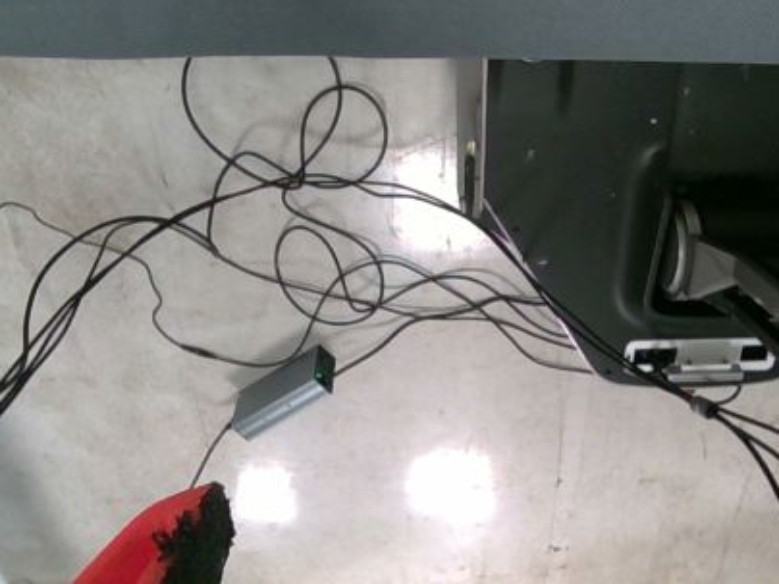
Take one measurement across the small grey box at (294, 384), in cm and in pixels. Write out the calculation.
True size ≈ 22.6 cm
Opposite edges: (231, 422), (335, 361)
Size in the image = √((335 − 231)² + (422 − 361)²) = 121 px
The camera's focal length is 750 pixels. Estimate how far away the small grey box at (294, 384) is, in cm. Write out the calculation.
Depth = focal length × true size ÷ size in the image = 750 × 22.6 ÷ 121 = 140.1 cm
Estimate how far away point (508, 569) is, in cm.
197.8
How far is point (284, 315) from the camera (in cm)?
138.6
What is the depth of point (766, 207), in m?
0.872
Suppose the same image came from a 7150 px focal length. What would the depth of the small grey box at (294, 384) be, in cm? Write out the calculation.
Depth = focal length × true size ÷ size in the image = 7150 × 22.6 ÷ 121 = 1335.5 cm
